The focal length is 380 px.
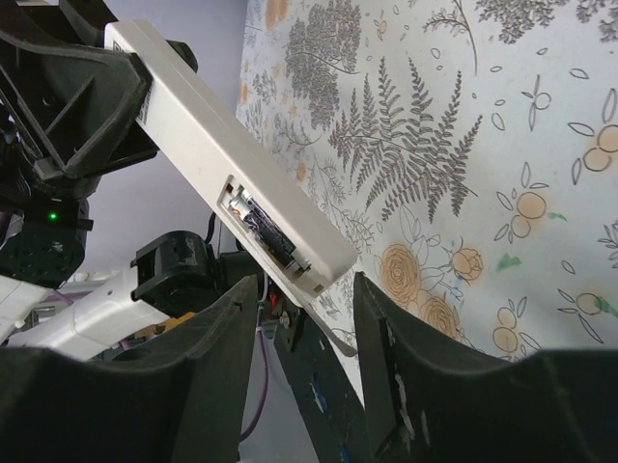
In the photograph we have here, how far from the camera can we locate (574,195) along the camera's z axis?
0.140 m

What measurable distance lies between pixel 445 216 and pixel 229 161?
0.116 metres

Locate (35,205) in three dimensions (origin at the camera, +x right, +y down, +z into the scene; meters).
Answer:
(-0.213, -0.023, 0.292)

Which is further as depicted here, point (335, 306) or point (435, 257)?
point (335, 306)

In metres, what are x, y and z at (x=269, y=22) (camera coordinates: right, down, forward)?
(-0.047, -0.252, 0.445)

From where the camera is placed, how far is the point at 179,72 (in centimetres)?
16.2

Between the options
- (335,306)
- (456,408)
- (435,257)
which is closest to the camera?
(456,408)

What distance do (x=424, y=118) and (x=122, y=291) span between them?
339 millimetres

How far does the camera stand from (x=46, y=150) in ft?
0.709

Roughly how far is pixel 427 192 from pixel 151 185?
1.867ft

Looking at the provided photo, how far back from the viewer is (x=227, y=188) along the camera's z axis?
163mm

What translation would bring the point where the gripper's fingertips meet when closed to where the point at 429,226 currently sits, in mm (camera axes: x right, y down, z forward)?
(68, -24, 63)

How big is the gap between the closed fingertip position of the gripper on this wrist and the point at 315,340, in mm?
234

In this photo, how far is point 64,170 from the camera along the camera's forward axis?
20.0 centimetres

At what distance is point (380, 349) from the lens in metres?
0.091

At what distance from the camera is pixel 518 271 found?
0.532ft

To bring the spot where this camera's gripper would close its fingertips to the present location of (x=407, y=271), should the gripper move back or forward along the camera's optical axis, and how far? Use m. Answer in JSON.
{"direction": "forward", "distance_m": 0.082}

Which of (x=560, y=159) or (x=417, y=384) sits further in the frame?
(x=560, y=159)

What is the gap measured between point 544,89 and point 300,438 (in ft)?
1.300

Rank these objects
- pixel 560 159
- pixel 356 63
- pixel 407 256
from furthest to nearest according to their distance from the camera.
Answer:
pixel 356 63 → pixel 407 256 → pixel 560 159

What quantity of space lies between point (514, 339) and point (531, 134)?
8.8cm

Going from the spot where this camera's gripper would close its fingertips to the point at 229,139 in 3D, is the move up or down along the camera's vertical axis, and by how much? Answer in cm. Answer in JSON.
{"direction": "up", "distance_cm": 5.9}

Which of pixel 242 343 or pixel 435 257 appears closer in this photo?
pixel 242 343

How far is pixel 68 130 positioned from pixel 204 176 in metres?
0.094

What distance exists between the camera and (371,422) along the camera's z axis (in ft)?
0.348

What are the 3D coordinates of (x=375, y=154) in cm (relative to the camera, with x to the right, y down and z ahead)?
(4.5, -5.5, 25.8)

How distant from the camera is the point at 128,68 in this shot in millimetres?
158
